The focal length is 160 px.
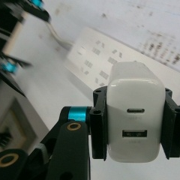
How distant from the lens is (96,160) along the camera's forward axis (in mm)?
260

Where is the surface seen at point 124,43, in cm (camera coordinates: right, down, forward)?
(6.0, -8.2, 27.8)

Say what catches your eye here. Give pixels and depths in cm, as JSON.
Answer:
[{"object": "strip", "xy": [94, 56], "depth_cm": 27.6}, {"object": "white USB charger", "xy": [135, 97], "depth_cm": 7.9}]

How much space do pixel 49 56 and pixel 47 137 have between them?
35.9 centimetres

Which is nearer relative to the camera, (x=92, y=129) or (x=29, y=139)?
(x=92, y=129)

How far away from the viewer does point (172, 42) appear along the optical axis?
224 millimetres

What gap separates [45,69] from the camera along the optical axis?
1.345 ft

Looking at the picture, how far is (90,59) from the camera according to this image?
0.280 metres

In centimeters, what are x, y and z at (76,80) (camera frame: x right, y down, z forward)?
(-2.6, -1.9, 33.2)

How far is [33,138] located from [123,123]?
60.55 inches

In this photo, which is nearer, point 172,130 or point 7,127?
point 172,130

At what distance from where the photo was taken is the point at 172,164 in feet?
0.616

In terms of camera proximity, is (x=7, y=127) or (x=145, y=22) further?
(x=7, y=127)

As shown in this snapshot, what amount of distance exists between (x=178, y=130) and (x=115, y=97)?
34 millimetres

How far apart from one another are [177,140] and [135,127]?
0.021 metres

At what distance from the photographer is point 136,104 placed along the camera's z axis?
80 millimetres

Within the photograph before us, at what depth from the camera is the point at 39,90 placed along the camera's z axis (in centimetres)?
40.4

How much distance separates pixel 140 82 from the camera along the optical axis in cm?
7.6
